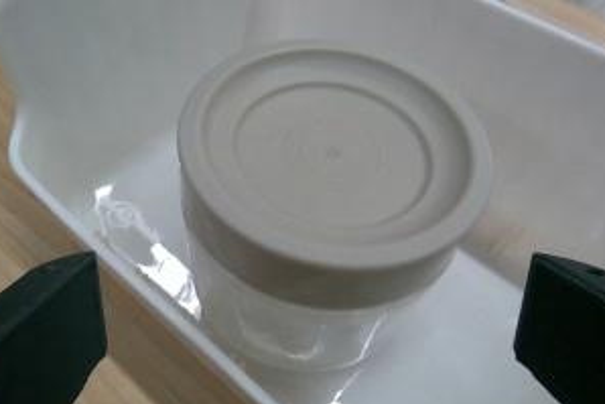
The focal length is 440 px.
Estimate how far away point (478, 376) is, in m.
0.170
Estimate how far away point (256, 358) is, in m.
0.165
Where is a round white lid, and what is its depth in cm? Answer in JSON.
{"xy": [333, 145], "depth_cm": 11.5}
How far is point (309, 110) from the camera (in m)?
0.121
